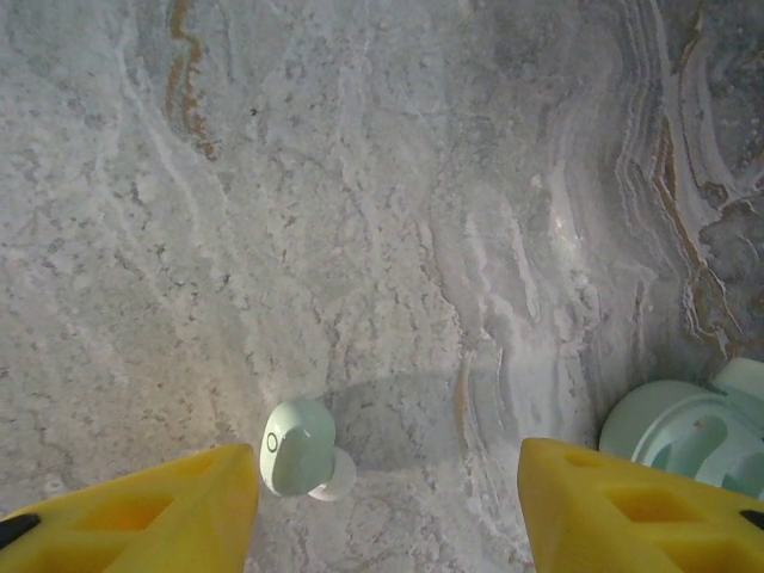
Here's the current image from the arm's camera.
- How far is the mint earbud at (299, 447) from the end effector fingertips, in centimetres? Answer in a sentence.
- The mint earbud at (299, 447) sits 2.0 cm from the gripper's fingertips.
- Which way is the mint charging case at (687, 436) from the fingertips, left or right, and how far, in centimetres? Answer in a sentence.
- The lateral move that lines the hand up with the mint charging case at (687, 436) is 7.9 cm to the right.
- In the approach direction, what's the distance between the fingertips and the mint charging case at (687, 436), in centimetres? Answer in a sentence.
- Looking down the gripper's axis, the fingertips are behind the mint charging case at (687, 436) by 2.4 cm.
